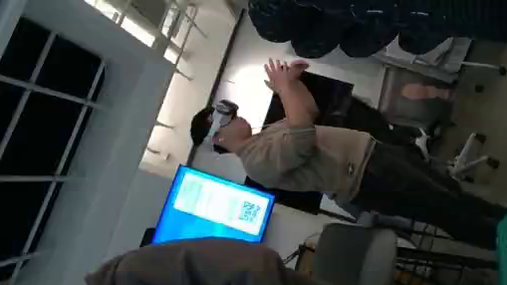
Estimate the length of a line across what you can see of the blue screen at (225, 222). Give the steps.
Real size ≈ 77.2 cm
Endpoints: (165, 202), (262, 235)
Apparent size = √((262 - 165)² + (235 - 202)²) = 102 px
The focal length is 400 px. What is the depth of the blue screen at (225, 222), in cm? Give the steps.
Depth = focal length · real size / apparent size = 400 · 77.2 / 102 = 302.7 cm
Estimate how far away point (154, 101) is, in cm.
350.9
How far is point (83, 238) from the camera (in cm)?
319.7
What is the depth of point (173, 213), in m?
2.957
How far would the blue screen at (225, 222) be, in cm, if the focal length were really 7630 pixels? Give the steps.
Depth = focal length · real size / apparent size = 7630 · 77.2 / 102 = 5774.9 cm
